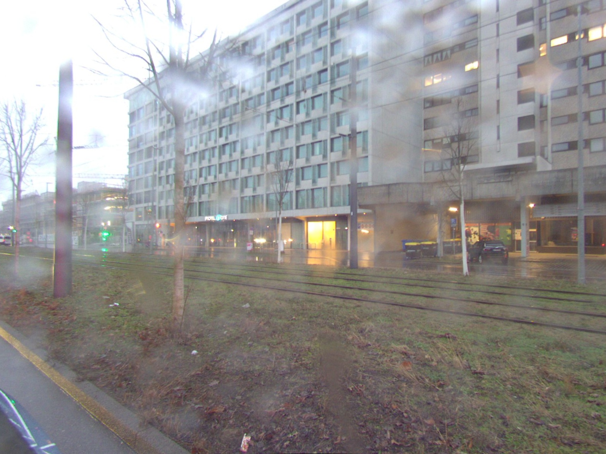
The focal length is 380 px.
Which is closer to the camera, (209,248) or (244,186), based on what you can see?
(244,186)

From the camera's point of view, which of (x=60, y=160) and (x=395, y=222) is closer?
(x=60, y=160)

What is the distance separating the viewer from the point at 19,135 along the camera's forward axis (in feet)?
39.6

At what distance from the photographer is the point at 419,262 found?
94.6 feet

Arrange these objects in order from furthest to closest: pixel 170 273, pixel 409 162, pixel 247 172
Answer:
pixel 247 172 → pixel 409 162 → pixel 170 273

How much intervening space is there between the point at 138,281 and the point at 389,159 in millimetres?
35710

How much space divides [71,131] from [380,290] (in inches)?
320

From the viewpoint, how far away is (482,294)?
336 inches

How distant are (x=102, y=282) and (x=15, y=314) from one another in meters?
5.75

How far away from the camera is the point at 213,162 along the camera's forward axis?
202 feet

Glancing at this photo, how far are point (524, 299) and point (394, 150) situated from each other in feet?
124

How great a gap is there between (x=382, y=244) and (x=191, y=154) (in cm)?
4017

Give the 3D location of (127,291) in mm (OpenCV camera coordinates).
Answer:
(-4602, 1644, 10076)

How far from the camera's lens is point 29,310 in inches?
294

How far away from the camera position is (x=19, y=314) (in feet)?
22.5

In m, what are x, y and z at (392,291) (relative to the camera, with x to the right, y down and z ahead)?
(2.31, 1.61, 9.68)

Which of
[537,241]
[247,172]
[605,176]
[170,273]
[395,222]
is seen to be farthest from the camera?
[247,172]

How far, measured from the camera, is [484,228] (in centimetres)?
3790

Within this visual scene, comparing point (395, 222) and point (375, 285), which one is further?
point (395, 222)

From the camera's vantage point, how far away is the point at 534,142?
1510 inches

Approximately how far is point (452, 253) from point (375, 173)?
450 inches

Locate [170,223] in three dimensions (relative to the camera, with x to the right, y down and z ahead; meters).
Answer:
(-24.30, -0.73, 70.53)

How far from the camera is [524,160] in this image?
114 feet
